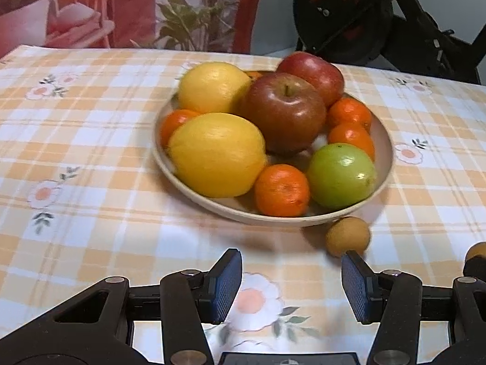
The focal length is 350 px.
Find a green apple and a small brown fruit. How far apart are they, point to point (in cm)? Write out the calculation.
Green apple: at (341, 174), depth ≈ 22.1 cm
Small brown fruit: at (349, 233), depth ≈ 20.9 cm
Difference in the image plane ≈ 3.6 cm
Depth difference = 22.1 − 20.9 = 1.2 cm
Straight-line distance = √(difference in the image plane² + depth difference²) = √(3.6² + 1.2²) = 3.8 cm
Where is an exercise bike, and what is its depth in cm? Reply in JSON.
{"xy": [346, 20], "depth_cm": 124.6}
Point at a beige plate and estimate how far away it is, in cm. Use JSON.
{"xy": [254, 218], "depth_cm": 20.2}
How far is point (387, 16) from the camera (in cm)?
115.0
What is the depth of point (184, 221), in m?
0.225
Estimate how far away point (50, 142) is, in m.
0.259
